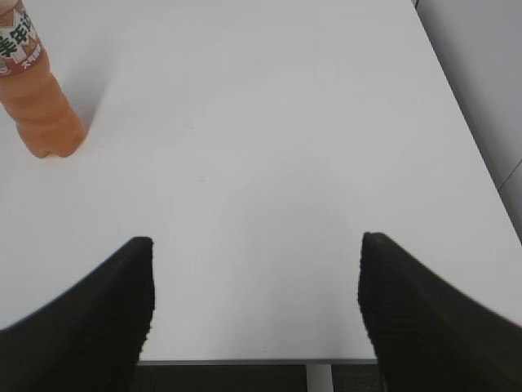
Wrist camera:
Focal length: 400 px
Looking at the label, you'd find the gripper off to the right in this shot.
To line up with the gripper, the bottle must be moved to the right in this image.
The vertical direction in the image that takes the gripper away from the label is down.
